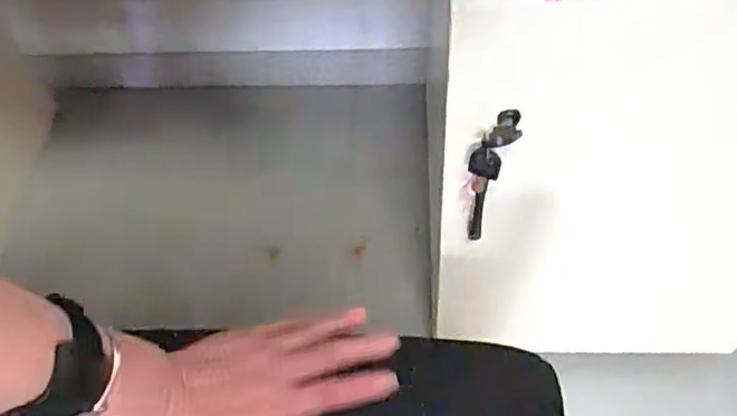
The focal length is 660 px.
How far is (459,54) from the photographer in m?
0.451

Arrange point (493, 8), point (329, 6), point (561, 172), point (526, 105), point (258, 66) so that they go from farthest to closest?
point (258, 66), point (329, 6), point (561, 172), point (526, 105), point (493, 8)

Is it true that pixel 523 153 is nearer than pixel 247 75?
Yes

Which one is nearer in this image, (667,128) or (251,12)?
(667,128)

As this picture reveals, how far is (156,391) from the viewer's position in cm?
41.8

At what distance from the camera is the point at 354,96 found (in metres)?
1.228

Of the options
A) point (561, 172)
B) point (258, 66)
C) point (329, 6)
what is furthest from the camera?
point (258, 66)

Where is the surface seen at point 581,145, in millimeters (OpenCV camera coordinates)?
(167, -49, 517)

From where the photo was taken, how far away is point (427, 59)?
1156 millimetres

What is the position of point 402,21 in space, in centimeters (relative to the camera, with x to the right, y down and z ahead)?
(5.7, -30.9, 109.5)

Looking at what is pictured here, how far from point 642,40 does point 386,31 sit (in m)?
0.713

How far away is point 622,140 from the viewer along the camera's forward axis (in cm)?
51.5

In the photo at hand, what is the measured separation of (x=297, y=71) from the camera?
1.201 m

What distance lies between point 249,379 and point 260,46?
833 mm

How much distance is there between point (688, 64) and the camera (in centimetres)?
49.0

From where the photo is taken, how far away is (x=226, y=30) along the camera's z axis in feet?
3.711

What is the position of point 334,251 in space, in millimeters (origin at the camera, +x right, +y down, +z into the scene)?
(-68, 85, 1310)

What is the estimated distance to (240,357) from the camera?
44.7cm

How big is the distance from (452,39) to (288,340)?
23.6 centimetres

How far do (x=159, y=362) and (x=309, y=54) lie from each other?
83.6 centimetres

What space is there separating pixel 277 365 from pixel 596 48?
0.999ft

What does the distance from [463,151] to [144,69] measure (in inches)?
33.18

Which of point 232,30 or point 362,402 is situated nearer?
point 362,402
